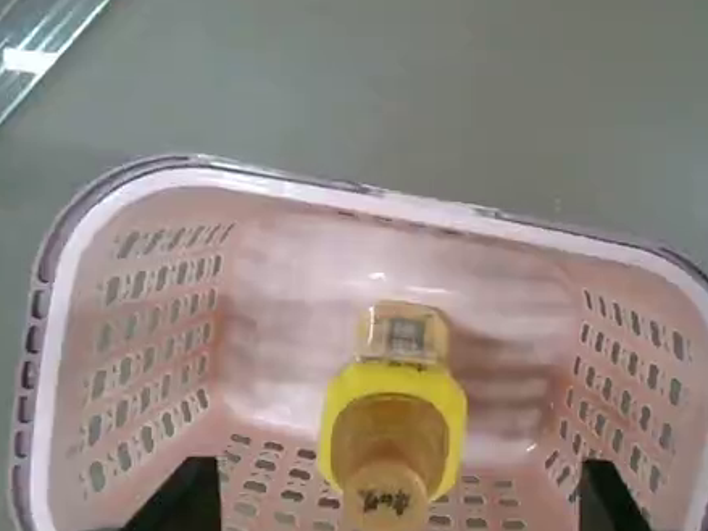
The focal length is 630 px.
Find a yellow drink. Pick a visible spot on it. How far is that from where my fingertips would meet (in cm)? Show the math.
Where the fingertips would meet: at (403, 468), depth ≈ 15.6 cm
Yellow drink: at (394, 426), depth ≈ 23.7 cm
Ahead = object depth - fingertip depth = 23.7 - 15.6 = 8.1 cm
Right of the fingertips ≈ -0.8 cm
Down from the fingertips ≈ 1.0 cm
Straight-line distance = sqrt(ahead^2 + right^2 + down^2) = sqrt(8.1^2 + (-0.8)^2 + 1.0^2) = 8.2 cm
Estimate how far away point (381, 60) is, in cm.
41.2
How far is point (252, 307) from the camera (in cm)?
42.0
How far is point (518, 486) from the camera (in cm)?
41.6
